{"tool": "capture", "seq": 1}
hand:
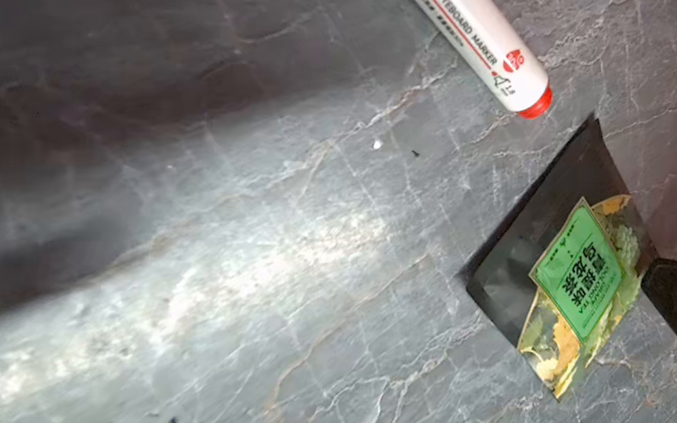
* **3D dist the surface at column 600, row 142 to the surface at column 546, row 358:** 8.6 centimeters
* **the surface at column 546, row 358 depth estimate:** 21.2 centimeters
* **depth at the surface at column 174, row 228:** 13.9 centimeters
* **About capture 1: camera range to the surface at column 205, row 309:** 14.9 centimeters
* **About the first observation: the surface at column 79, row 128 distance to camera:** 12.4 centimeters
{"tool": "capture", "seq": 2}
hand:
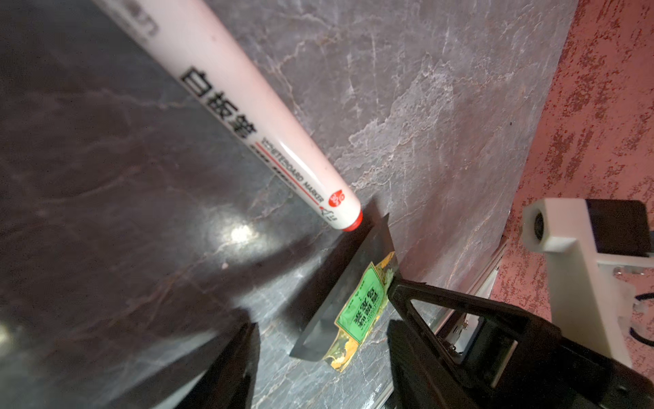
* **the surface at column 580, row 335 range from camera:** 12.8 centimeters
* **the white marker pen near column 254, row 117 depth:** 5.8 centimeters
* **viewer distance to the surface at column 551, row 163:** 39.7 centimeters
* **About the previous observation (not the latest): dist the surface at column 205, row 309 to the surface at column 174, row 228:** 2.3 centimeters
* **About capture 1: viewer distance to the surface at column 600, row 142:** 19.1 centimeters
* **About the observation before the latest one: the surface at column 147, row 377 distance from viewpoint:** 14.9 centimeters
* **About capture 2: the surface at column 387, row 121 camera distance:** 11.6 centimeters
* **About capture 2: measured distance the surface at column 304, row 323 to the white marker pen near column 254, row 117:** 10.2 centimeters
